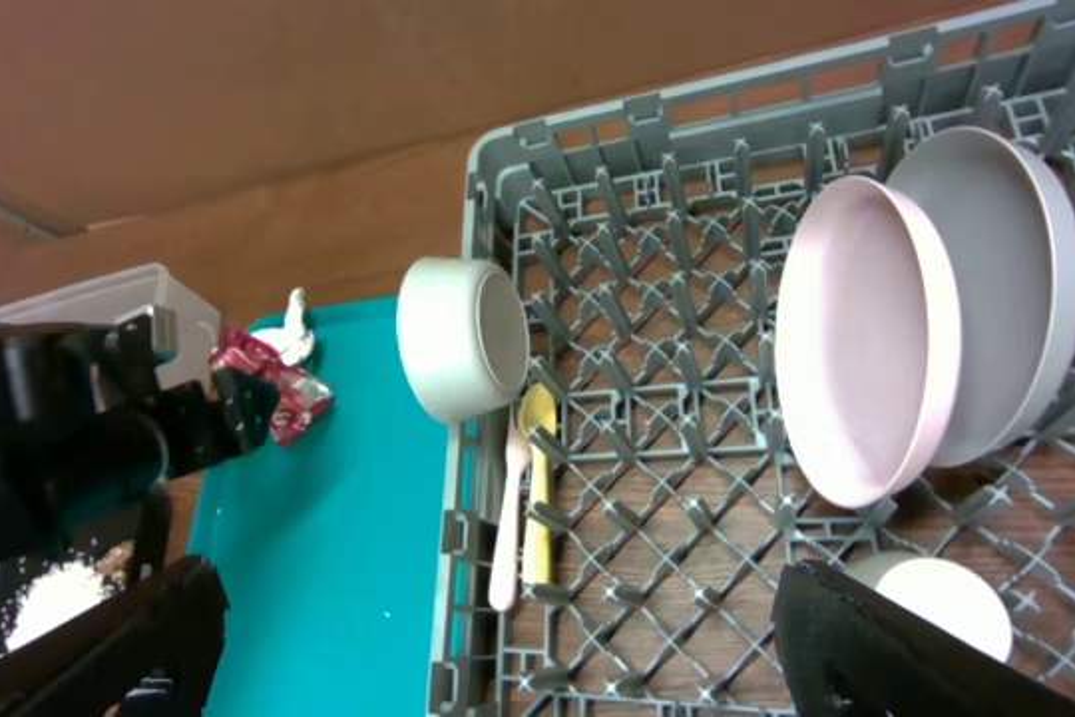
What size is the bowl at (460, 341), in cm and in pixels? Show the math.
True size ~ 10.3 cm
Edge pixels: (457, 259), (469, 416)
Apparent size = sqrt((469 - 457)**2 + (416 - 259)**2) = 157 px
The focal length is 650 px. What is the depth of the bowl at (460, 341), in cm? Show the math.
Depth = focal length * true size / apparent size = 650 * 10.3 / 157 = 42.6 cm
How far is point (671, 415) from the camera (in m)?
0.498
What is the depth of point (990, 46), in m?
0.450
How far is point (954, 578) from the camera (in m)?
0.309
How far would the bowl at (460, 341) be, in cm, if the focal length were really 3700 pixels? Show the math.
Depth = focal length * true size / apparent size = 3700 * 10.3 / 157 = 242.7 cm
